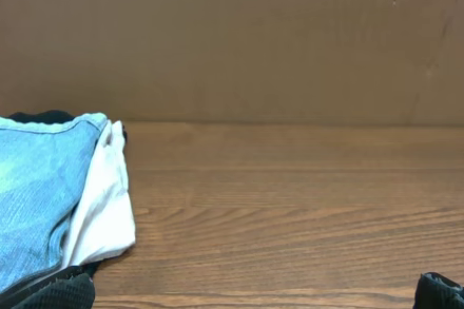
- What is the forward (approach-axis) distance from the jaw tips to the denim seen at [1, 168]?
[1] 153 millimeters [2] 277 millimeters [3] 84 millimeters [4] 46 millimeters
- 2
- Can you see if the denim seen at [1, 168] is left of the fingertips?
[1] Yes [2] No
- 1
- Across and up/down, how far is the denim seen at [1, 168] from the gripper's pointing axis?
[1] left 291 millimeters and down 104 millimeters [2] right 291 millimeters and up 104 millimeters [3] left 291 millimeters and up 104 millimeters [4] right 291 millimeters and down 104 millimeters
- 1
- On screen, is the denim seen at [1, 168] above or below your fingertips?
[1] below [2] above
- 2
